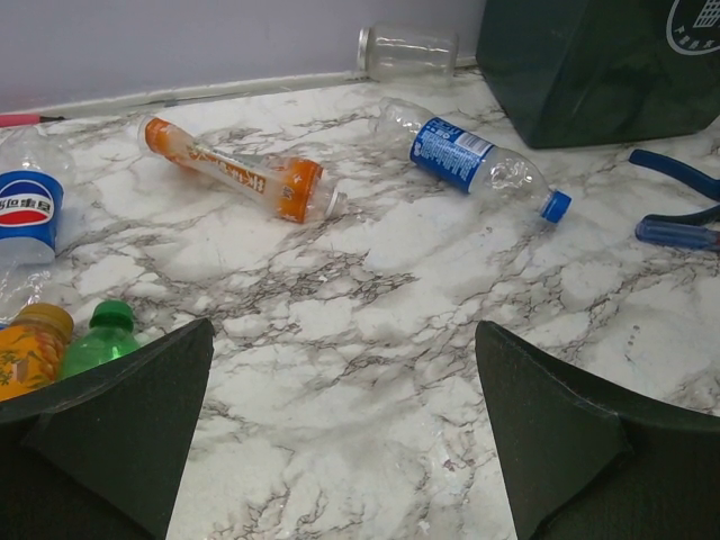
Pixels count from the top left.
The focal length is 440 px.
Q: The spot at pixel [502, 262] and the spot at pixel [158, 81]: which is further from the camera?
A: The spot at pixel [158, 81]
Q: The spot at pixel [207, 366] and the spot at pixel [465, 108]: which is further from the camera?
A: The spot at pixel [465, 108]
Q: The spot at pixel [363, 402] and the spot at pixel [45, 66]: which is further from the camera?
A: The spot at pixel [45, 66]
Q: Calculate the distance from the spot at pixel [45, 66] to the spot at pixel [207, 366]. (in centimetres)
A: 57.6 cm
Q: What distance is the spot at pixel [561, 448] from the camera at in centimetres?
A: 8.5 cm
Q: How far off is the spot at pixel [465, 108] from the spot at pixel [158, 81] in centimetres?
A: 40.6 cm
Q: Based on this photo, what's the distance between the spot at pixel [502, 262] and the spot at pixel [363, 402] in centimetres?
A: 20.0 cm
